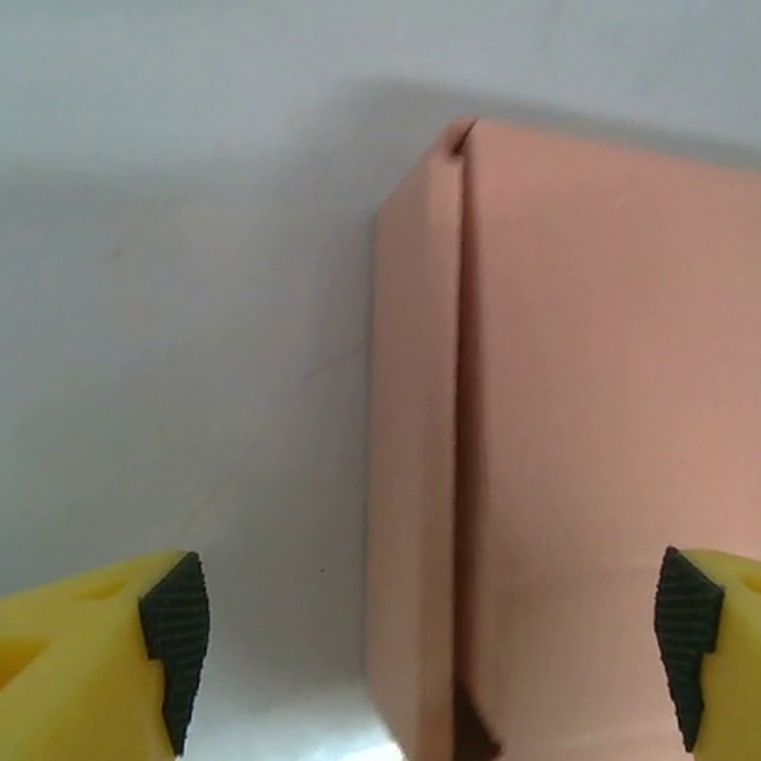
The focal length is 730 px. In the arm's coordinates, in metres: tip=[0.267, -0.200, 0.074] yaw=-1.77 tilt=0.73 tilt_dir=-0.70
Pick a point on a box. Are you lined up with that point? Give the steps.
Box: at (638, 351)
Going straight down, the gripper lands at: (318, 537)
Offset right in the picture: about 0.042 m
Offset up in the picture: about 0.034 m
Picture right, in the arm's axes = (cos(yaw), sin(yaw)) = (cos(-1.77), sin(-1.77)) = (-0.198, -0.980)
Picture up, in the arm's axes = (-sin(yaw), cos(yaw)) = (0.980, -0.198)
Move = offset right * picture right + offset up * picture up = 0.042 * (-0.198, -0.980) + 0.034 * (0.980, -0.198) = (0.025, -0.048) m
Target = tip + move = (0.267, -0.200) + (0.025, -0.048) = (0.292, -0.248) m
Length of the move = sqrt(0.025^2 + (-0.048)^2) = 0.054 m
Lined up (within 0.02 m)? 0.054 >= 0.02, so no
